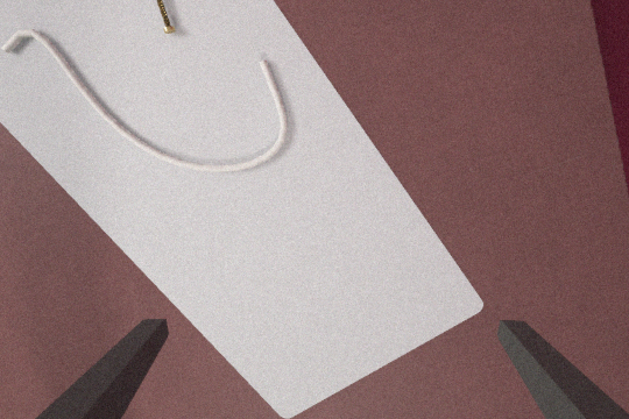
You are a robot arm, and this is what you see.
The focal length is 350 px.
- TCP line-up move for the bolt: 0.112 m to the left, then 0.119 m up
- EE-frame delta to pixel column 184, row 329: 0.130 m to the left, then 0.132 m down, then 0.165 m forward
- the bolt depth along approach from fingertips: 0.168 m
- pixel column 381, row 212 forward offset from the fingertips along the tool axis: 0.166 m
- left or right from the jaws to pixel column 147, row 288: left
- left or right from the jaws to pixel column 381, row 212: right
